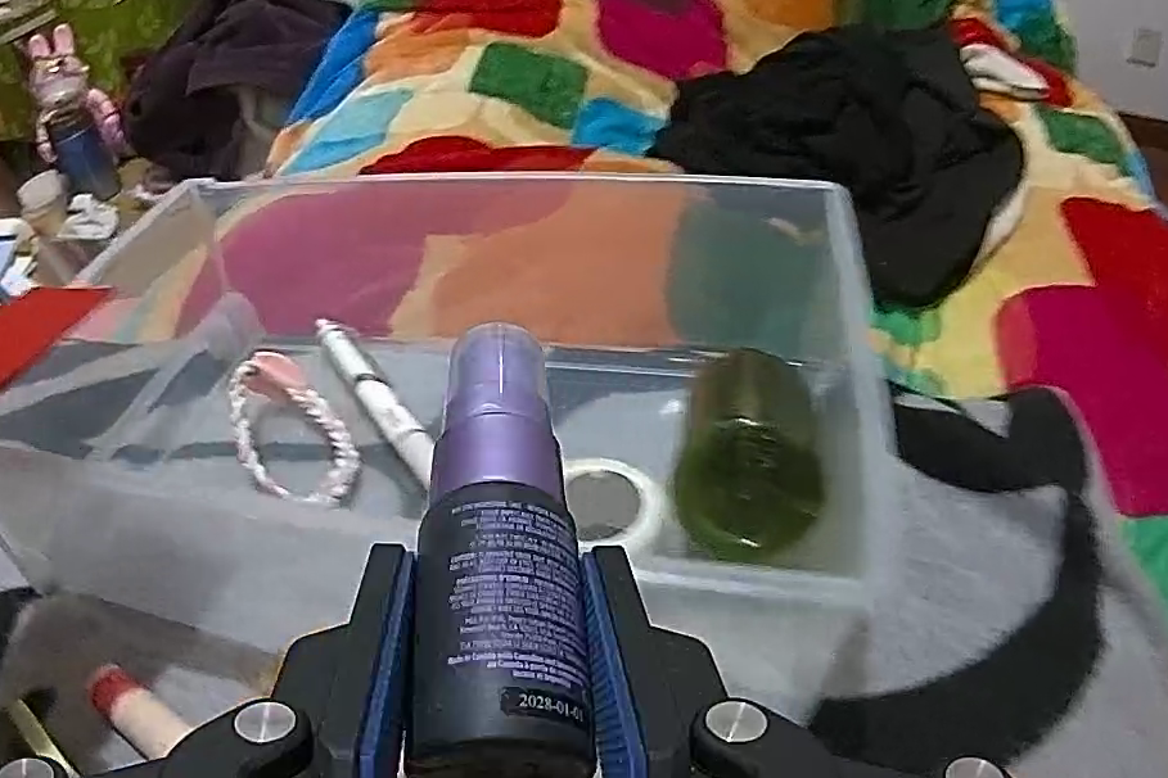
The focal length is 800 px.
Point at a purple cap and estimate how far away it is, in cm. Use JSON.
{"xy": [497, 433], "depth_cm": 12.8}
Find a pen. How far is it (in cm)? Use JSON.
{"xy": [377, 393], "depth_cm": 28.4}
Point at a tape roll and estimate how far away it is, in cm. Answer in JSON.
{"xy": [608, 502], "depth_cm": 21.5}
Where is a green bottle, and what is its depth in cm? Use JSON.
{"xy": [749, 476], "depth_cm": 19.2}
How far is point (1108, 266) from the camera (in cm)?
42.8
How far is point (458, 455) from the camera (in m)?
0.13
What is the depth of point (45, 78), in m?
1.03
